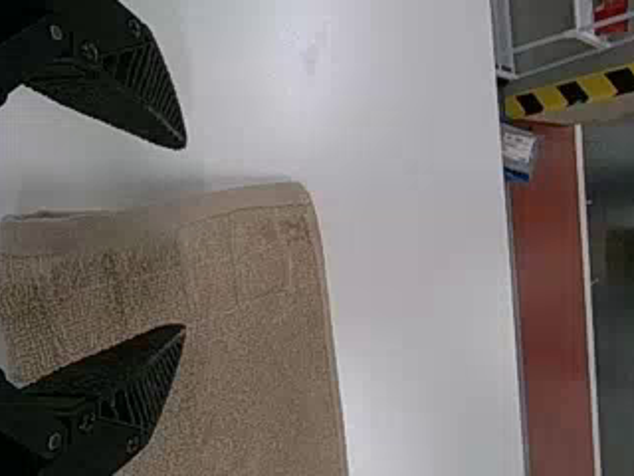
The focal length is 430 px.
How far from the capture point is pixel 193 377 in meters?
0.229

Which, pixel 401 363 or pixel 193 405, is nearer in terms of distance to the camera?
pixel 193 405

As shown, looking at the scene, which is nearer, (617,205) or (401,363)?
(401,363)

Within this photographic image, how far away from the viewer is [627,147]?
10.279ft

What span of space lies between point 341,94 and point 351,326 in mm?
167

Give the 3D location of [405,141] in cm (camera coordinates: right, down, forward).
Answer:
(7.2, -7.9, 34.6)

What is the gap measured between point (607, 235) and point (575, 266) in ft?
1.925

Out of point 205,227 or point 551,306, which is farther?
point 551,306

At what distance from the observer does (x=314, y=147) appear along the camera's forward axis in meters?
0.290

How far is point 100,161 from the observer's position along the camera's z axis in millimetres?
215

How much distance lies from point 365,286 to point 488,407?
22.0cm

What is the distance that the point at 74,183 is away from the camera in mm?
208

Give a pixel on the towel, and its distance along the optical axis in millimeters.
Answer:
(252, 298), 248 millimeters

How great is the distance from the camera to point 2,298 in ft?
0.604

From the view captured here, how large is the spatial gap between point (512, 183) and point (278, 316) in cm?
206.6

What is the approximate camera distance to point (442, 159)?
377mm

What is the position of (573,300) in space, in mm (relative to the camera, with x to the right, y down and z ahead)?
(1541, 376, 2463)

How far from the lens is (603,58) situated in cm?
160.3
